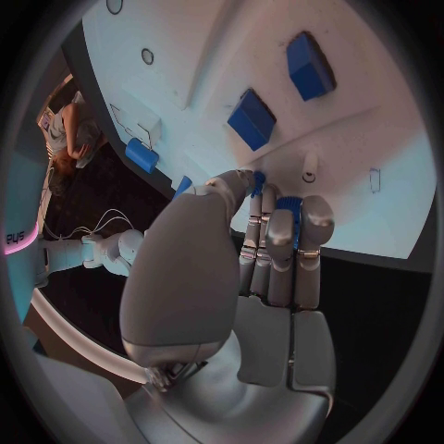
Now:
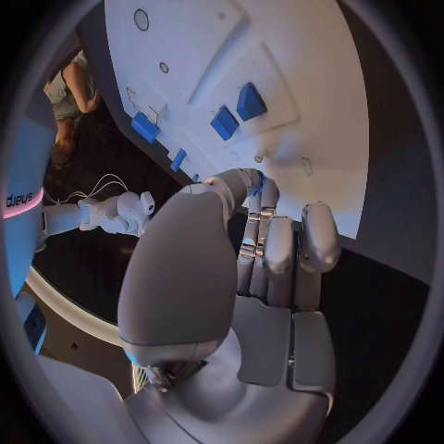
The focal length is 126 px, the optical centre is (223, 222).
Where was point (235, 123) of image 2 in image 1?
[270, 118]
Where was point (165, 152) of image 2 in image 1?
[168, 182]
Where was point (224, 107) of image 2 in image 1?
[249, 92]
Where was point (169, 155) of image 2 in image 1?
[173, 185]
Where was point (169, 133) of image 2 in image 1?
[169, 159]
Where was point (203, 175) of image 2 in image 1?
hidden
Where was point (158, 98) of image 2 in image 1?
[149, 112]
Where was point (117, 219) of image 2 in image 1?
[119, 261]
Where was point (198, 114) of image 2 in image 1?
[203, 120]
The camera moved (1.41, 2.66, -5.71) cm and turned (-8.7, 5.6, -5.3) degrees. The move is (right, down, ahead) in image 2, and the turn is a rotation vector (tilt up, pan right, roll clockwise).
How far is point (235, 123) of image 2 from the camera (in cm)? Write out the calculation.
Same point in image 1: (270, 118)
Lens distortion: too large to triangulate
Depth: about 10.9 cm
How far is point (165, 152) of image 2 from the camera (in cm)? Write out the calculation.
Same point in image 1: (168, 182)
Lens distortion: too large to triangulate
Depth: about 35.0 cm
